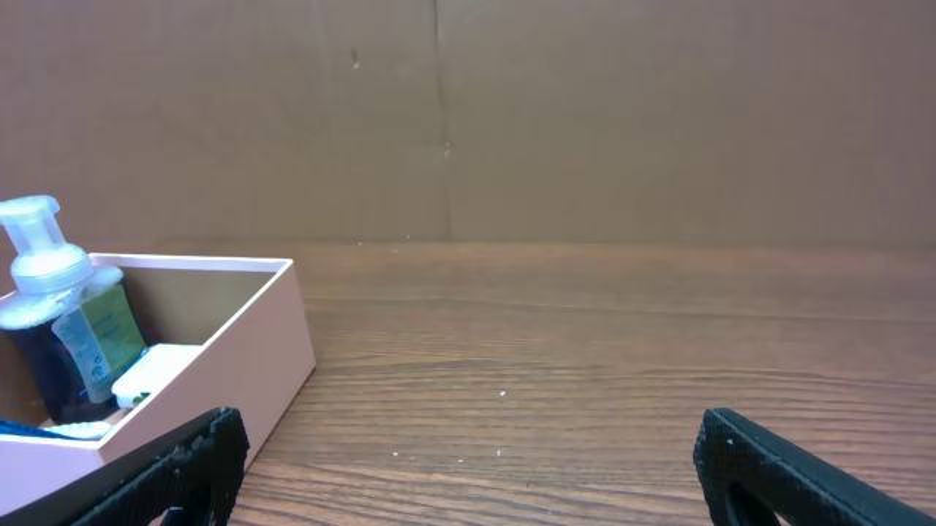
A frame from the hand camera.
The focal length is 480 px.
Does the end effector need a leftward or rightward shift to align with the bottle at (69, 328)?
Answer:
Left, judging by the image.
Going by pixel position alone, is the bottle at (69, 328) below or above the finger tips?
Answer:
In the 2D image, the bottle at (69, 328) is above the finger tips.
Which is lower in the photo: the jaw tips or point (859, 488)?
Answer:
In the photo, point (859, 488) appears lower than the jaw tips.
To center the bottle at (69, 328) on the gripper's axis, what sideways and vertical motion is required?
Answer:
It's 11.0 in to the left and 4.3 in down.
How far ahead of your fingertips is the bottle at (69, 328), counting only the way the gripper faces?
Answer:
Estimated 8.2 in.
